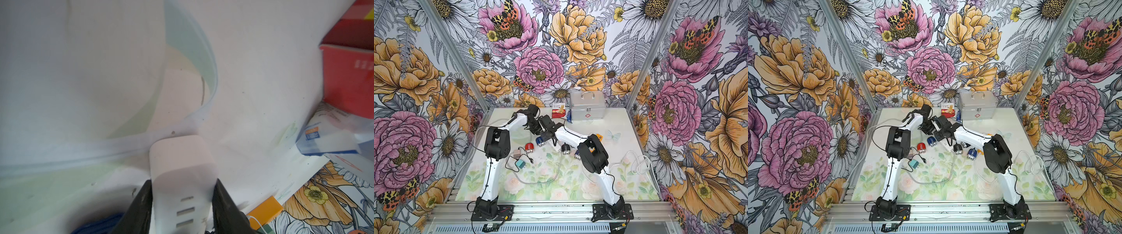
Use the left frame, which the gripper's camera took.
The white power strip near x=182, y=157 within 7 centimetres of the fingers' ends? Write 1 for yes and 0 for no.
1
